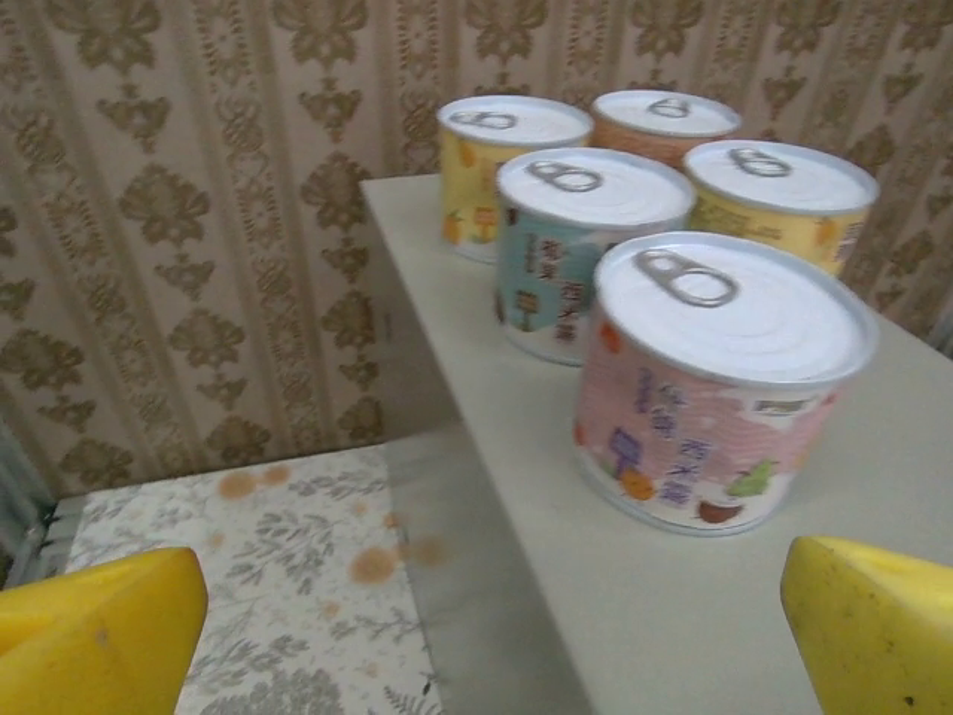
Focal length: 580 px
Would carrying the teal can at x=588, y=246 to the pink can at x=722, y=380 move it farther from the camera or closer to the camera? Closer.
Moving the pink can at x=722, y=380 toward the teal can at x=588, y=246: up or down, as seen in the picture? Up.
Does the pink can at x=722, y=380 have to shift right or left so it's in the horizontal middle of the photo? Left.
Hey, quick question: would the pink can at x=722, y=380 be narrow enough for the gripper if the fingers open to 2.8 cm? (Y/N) N.
